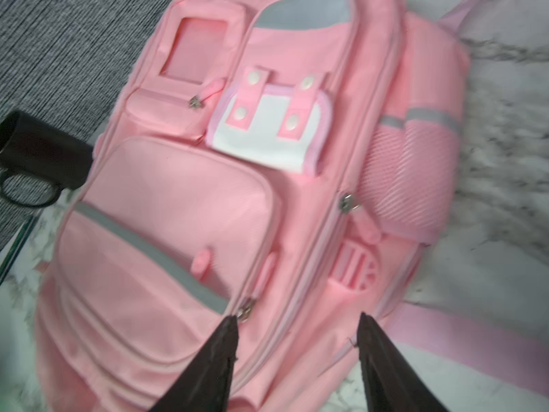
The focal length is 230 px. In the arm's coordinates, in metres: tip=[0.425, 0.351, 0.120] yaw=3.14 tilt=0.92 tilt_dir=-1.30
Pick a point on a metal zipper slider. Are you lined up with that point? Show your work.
Metal zipper slider: pixel (369, 229)
Where the gripper would land if it went straight down: (334, 324)
Error right in the picture ≈ 0.030 m
Error up in the picture ≈ 0.057 m
Picture right, in the arm's axes = (cos(yaw), sin(yaw)) = (cos(3.14), sin(3.14)) = (-1.000, 0.002)
Picture up, in the arm's axes = (-sin(yaw), cos(yaw)) = (-0.002, -1.000)
Move = error right · picture right + error up · picture up = 0.030 · (-1.000, 0.002) + 0.057 · (-0.002, -1.000) = (-0.030, -0.057) m
Target = tip + move = (0.425, 0.351) + (-0.030, -0.057) = (0.395, 0.294) m
Length of the move = √((-0.030)² + (-0.057)²) = 0.064 m
Lined up (within 0.02 m)? 0.064 ≥ 0.02, so no
